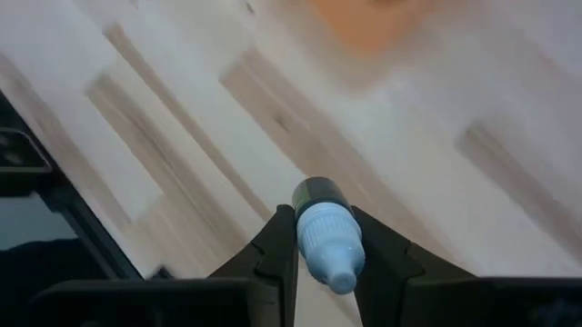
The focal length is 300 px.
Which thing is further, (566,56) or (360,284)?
(566,56)

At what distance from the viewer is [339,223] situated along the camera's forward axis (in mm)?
81

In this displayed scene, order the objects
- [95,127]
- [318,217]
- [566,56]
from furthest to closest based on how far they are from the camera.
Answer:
[95,127], [566,56], [318,217]

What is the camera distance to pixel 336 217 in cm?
8.2

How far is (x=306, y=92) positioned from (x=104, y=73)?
0.546 ft

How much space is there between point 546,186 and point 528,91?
0.212 ft

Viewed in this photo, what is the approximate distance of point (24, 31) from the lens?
251mm

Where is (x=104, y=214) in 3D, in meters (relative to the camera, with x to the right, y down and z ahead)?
(-0.146, 0.038, 0.228)

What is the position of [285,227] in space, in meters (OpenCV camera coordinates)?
(-0.002, 0.018, 0.085)

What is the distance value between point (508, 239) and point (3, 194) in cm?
34.9

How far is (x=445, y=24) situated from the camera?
20.8 centimetres

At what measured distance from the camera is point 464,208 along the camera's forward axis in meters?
0.20

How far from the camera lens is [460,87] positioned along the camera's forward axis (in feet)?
0.67

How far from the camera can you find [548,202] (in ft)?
0.63

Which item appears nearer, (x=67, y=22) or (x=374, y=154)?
(x=374, y=154)

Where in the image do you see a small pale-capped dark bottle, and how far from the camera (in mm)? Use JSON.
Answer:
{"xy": [326, 233], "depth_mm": 79}

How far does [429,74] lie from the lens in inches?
8.13

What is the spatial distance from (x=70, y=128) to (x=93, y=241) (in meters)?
0.09
